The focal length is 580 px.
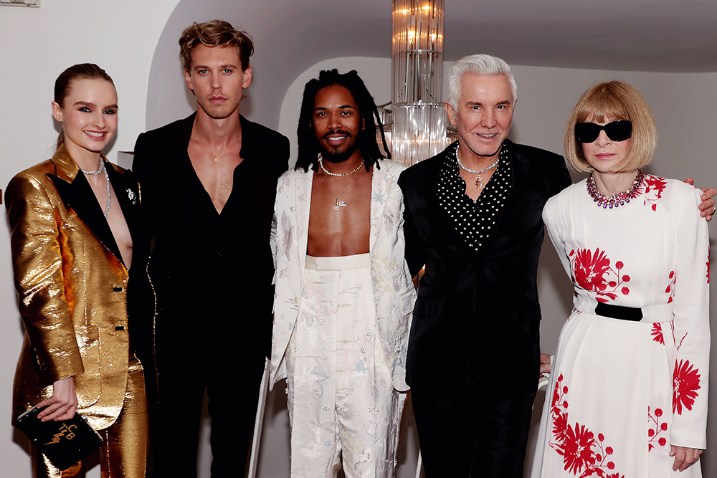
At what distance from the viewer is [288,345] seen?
2.59 meters

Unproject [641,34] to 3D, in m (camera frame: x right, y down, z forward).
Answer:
(2.11, -1.53, 4.32)

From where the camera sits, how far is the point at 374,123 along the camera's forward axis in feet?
9.03

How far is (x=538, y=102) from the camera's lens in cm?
566

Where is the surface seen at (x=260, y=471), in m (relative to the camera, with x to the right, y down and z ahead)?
(-0.83, 1.96, 4.89)

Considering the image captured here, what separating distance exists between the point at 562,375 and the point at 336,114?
4.69 ft

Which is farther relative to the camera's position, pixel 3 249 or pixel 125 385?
pixel 3 249

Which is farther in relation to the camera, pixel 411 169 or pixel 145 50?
pixel 145 50

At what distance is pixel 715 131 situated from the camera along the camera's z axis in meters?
5.64

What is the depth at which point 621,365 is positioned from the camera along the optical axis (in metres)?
1.95

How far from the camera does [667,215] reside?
6.24ft

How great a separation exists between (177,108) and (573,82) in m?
3.99

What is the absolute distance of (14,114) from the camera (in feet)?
9.61

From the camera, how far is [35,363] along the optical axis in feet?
7.22

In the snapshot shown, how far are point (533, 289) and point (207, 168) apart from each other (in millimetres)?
1523

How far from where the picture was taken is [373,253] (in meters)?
2.50

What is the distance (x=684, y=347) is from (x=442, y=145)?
1852 mm

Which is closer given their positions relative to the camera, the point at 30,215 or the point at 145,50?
the point at 30,215

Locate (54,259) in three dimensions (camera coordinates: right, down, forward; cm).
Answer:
(-115, 8, 218)

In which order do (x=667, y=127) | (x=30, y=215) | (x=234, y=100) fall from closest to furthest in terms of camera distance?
(x=30, y=215), (x=234, y=100), (x=667, y=127)

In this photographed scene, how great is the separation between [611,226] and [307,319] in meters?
1.28

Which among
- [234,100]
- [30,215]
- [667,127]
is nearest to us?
[30,215]

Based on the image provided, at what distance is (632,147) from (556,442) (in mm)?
1075
